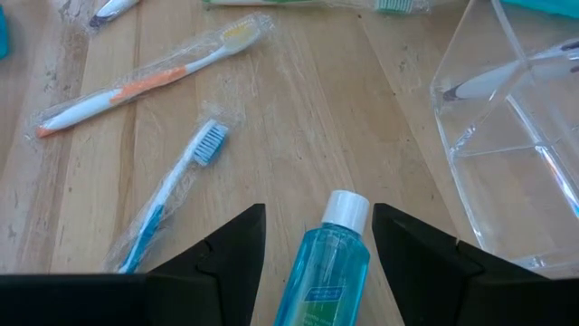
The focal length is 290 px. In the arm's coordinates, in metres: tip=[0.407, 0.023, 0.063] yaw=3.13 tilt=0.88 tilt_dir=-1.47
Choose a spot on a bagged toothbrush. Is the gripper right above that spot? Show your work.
Bagged toothbrush: pixel (222, 43)
Where the gripper would land: (322, 241)
Error right in the picture ≈ -0.072 m
Error up in the picture ≈ 0.159 m
Picture right, in the arm's axes = (cos(yaw), sin(yaw)) = (cos(3.13), sin(3.13)) = (-1.000, 0.012)
Picture up, in the arm's axes = (-sin(yaw), cos(yaw)) = (-0.012, -1.000)
Move = error right * picture right + error up * picture up = -0.072 * (-1.000, 0.012) + 0.159 * (-0.012, -1.000) = (0.070, -0.160) m
Goal = tip + move = (0.407, 0.023) + (0.070, -0.160) = (0.477, -0.137) m
Length of the move = sqrt(0.070^2 + (-0.160)^2) = 0.175 m
Lined up (within 0.02 m)? 0.175 >= 0.02, so no
